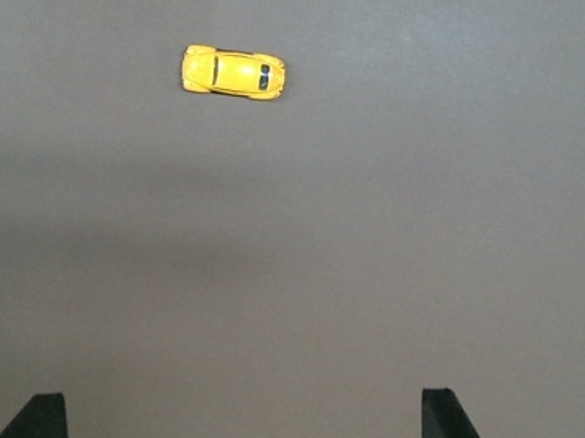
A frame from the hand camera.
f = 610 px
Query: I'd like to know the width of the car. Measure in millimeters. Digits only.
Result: 41
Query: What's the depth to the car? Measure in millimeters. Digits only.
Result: 597
